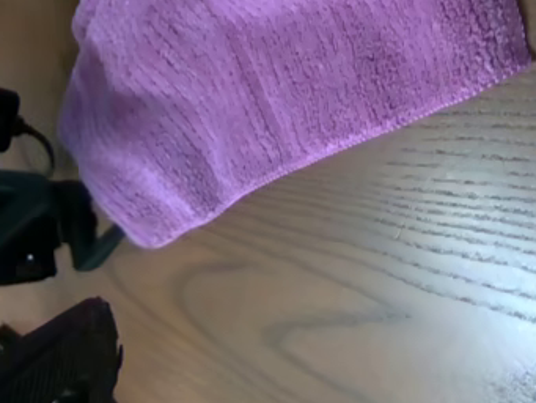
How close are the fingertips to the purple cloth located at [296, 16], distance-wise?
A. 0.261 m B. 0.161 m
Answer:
B
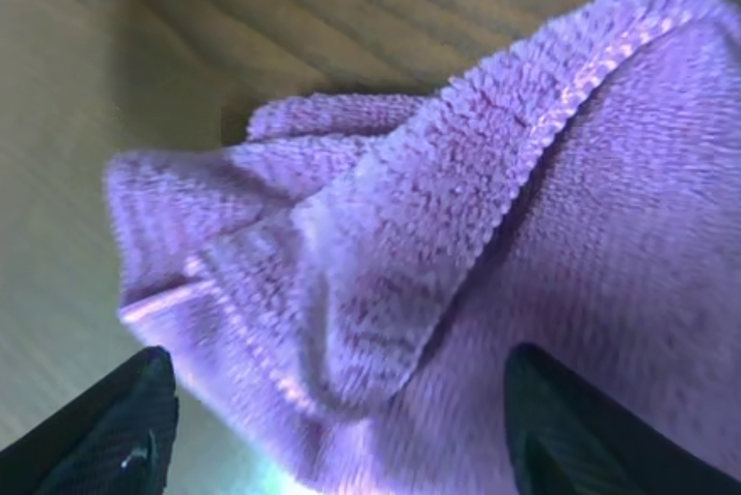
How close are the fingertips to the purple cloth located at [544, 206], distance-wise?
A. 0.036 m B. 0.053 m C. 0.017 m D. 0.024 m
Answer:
B
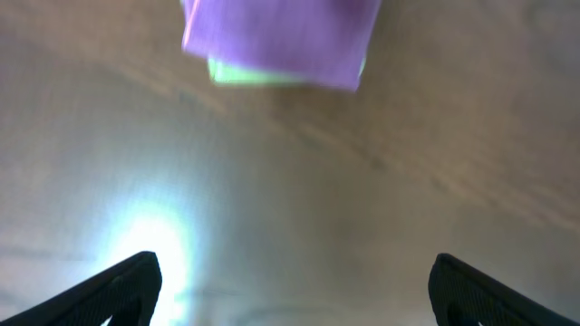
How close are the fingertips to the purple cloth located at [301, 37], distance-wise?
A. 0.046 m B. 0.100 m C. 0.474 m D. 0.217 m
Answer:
D
